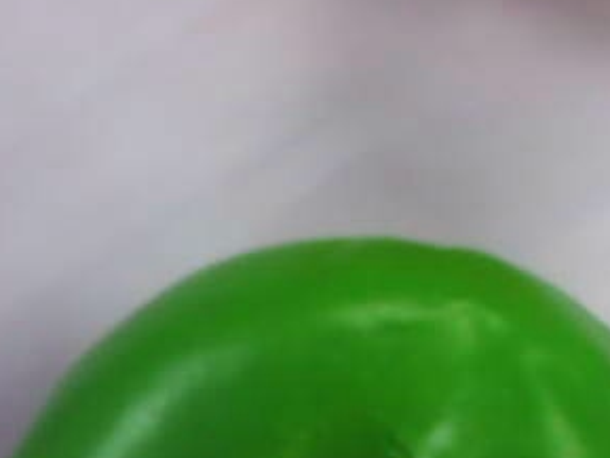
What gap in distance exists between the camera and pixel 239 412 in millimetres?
86

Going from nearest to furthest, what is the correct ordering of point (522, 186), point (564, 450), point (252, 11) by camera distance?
point (564, 450)
point (522, 186)
point (252, 11)

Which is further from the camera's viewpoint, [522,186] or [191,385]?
[522,186]

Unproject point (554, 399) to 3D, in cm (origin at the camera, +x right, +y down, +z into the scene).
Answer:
(2.2, 1.5, 8.3)

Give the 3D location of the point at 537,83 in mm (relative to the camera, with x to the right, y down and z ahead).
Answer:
(41, -26, 168)

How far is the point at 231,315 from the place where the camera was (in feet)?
0.299

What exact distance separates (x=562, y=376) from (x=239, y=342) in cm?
3.0

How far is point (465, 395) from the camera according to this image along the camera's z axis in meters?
0.085

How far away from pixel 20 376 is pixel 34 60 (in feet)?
0.192

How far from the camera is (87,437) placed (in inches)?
3.41

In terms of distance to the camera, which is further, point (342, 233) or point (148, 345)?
point (342, 233)

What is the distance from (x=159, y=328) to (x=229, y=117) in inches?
3.49

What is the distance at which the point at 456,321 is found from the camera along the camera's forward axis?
0.089 metres

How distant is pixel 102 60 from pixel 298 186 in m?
0.044

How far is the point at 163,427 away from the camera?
8.5cm

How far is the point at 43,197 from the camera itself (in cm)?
17.7

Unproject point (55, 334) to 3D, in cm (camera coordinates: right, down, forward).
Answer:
(-4.0, 1.8, 16.7)

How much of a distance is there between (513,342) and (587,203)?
78mm

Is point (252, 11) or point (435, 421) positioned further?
point (252, 11)

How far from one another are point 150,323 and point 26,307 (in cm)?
8.3

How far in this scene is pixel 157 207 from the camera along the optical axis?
17.2 cm

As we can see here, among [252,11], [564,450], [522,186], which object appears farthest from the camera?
[252,11]

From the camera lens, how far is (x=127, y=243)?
0.171 meters
